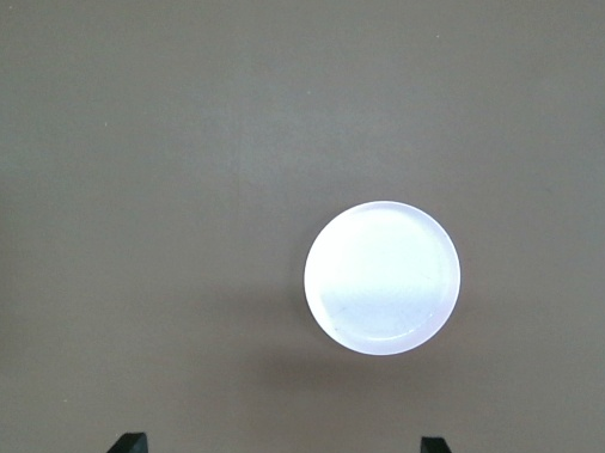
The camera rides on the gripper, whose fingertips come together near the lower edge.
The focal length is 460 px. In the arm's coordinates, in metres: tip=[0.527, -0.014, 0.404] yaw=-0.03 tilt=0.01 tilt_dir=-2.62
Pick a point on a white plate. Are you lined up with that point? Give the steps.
White plate: at (383, 279)
Where the gripper would land: (310, 289)
Error right in the image ≈ 0.088 m
Error up in the image ≈ 0.010 m
Image right, in the arm's axes = (cos(yaw), sin(yaw)) = (cos(-0.03), sin(-0.03)) = (1.000, -0.030)
Image up, in the arm's axes = (-sin(yaw), cos(yaw)) = (0.030, 1.000)
Move = error right × image right + error up × image up = 0.088 × (1.000, -0.030) + 0.010 × (0.030, 1.000) = (0.088, 0.007) m
Target = tip + move = (0.527, -0.014) + (0.088, 0.007) = (0.615, -0.007) m
Distance to move = √(0.088² + 0.007²) = 0.088 m
Lined up (within 0.02 m)? 0.088 ≥ 0.02, so no
